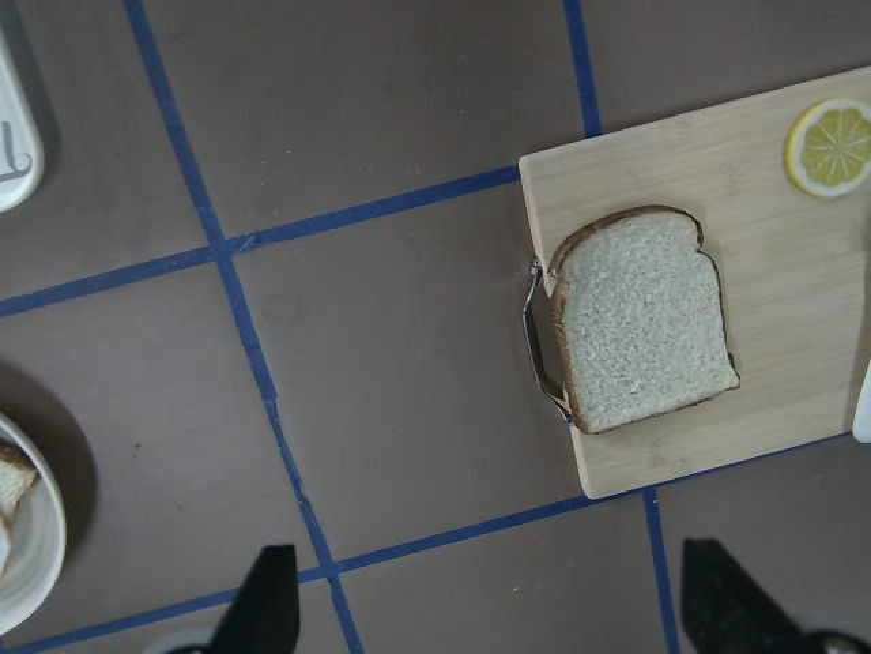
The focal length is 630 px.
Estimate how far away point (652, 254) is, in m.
0.377
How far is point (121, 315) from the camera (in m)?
0.388
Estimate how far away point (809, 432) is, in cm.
43.5
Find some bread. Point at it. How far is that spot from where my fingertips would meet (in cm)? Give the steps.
Where the fingertips would meet: pixel (484, 555), depth ≈ 16.0 cm
Bread: pixel (636, 307), depth ≈ 38.7 cm
Forward = object depth - fingertip depth = 38.7 - 16.0 = 22.7 cm
Right of the fingertips ≈ 10.9 cm
Down from the fingertips ≈ -7.0 cm
Total distance = sqrt(forward^2 + right^2 + down^2) = sqrt(22.7^2 + 10.9^2 + (-7.0)^2) = 26.1 cm
